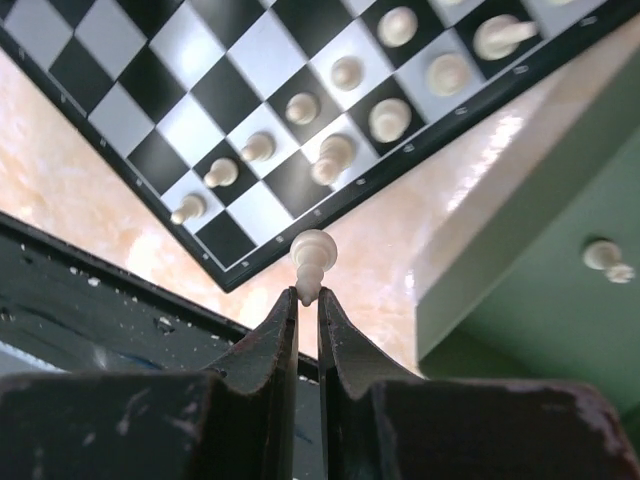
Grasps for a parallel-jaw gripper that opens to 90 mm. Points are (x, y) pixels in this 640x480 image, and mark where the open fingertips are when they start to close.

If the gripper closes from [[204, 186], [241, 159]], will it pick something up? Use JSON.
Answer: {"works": true}

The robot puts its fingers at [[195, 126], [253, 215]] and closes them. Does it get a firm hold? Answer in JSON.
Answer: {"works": true}

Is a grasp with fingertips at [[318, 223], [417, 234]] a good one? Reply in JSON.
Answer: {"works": false, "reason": "misses"}

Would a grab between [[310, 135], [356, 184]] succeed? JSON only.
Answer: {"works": true}

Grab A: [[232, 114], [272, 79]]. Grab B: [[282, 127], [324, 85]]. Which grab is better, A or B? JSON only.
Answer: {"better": "B", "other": "misses"}

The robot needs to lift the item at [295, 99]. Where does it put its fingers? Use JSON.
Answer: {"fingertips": [[286, 126], [322, 88]]}

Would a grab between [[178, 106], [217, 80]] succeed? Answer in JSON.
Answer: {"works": false, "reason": "misses"}

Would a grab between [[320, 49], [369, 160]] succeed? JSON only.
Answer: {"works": false, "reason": "misses"}

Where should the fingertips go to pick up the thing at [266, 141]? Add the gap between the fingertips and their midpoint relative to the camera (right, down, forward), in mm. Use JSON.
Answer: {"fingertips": [[238, 160], [283, 132]], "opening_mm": 32, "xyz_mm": [-33, -54, 219]}

